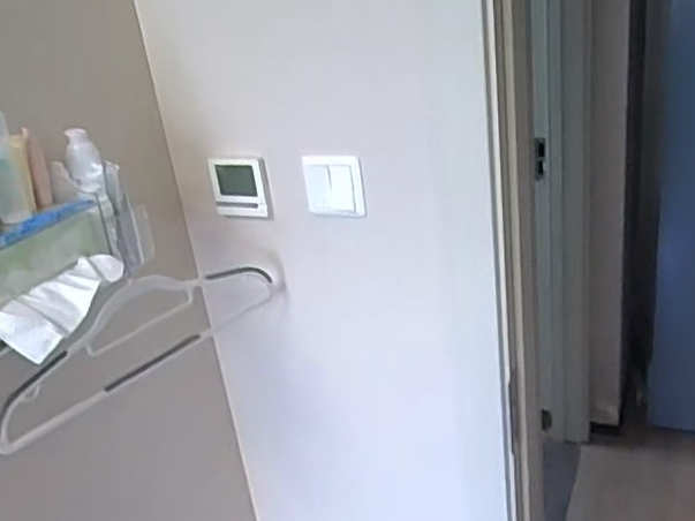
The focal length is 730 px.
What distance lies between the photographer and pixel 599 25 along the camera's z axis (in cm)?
188.6

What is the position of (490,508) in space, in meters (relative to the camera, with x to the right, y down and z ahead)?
(0.219, 0.381, 1.117)

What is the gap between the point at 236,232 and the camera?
3.611 feet

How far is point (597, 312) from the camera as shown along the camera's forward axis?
2.287 meters

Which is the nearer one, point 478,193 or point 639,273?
point 478,193

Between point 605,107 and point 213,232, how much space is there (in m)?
1.312

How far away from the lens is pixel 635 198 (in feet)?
8.252

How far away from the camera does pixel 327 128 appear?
972 mm

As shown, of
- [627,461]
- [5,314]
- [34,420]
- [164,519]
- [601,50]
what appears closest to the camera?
[5,314]

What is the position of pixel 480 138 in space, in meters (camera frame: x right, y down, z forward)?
(0.159, -0.146, 0.872)

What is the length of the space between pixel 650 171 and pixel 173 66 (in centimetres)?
188.4

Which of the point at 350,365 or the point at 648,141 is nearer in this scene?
the point at 350,365

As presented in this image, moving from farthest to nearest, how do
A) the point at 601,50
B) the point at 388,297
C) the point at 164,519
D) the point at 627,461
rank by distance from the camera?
the point at 627,461
the point at 601,50
the point at 164,519
the point at 388,297

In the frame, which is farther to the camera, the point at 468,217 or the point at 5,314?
the point at 468,217

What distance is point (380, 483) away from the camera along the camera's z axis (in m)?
1.240

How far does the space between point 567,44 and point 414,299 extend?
1.176 metres

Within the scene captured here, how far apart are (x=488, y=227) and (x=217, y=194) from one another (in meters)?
0.394

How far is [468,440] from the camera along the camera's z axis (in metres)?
1.088

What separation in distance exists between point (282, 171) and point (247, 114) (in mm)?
92

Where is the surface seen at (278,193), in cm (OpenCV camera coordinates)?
(-9.7, -9.5, 103.0)

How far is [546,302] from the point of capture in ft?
7.531

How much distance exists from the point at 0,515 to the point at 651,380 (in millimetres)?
2112

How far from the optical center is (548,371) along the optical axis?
2.398 metres
